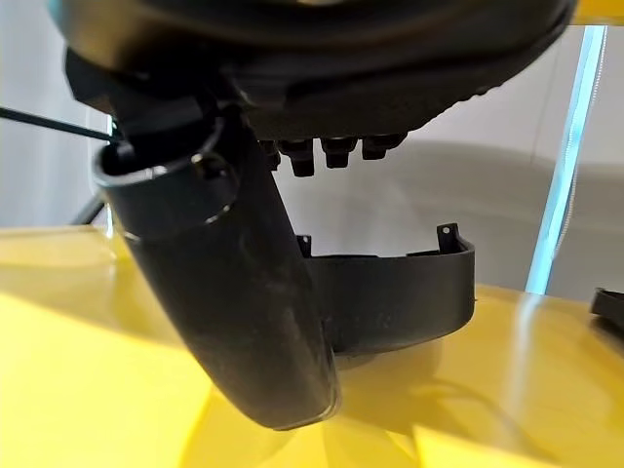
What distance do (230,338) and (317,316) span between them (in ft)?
0.077

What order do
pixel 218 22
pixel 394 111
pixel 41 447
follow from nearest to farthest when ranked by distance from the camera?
1. pixel 218 22
2. pixel 394 111
3. pixel 41 447

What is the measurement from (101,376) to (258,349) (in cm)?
10.7

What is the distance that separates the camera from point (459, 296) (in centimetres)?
12.2

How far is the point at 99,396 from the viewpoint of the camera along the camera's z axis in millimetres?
121

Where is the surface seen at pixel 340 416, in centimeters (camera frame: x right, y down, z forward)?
(1.2, 7.1, 12.0)

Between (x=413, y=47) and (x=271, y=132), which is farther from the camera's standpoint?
(x=271, y=132)

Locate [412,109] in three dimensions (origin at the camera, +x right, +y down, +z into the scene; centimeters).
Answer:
(2.4, -3.2, 7.0)

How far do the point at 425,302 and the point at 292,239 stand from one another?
0.073 meters

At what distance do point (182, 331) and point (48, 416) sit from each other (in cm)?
9.2

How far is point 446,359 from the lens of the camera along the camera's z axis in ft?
0.584

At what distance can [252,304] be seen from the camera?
0.065 m

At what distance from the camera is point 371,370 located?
15.7 cm

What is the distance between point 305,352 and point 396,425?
0.071m

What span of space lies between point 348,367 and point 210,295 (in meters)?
0.119

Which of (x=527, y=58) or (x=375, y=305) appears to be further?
(x=375, y=305)

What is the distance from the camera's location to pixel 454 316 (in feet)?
0.399

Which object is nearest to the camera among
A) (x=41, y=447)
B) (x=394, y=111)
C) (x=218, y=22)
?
(x=218, y=22)

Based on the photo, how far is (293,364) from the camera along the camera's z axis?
0.076m

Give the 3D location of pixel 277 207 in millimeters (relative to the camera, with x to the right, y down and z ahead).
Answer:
(-7, -8, 65)

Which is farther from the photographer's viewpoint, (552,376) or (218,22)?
(552,376)

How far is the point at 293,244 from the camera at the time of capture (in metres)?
0.070

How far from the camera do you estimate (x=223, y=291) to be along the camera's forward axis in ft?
0.204
